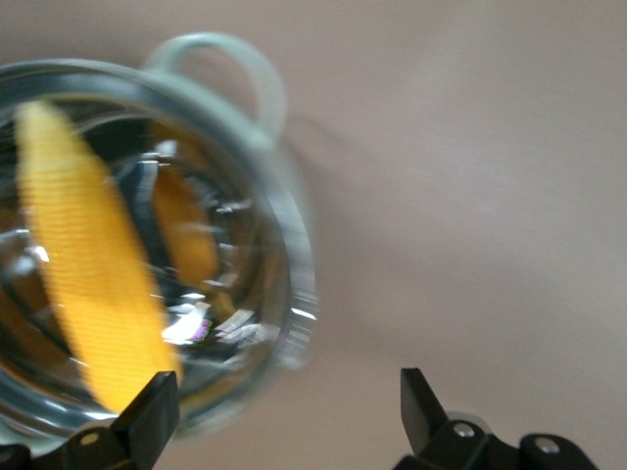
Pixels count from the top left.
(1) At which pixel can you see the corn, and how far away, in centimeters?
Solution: column 89, row 265, 19.9 centimeters
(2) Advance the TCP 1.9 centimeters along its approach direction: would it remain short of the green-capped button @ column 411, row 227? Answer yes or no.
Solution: not in the image
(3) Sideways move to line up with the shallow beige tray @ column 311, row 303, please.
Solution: not in this picture
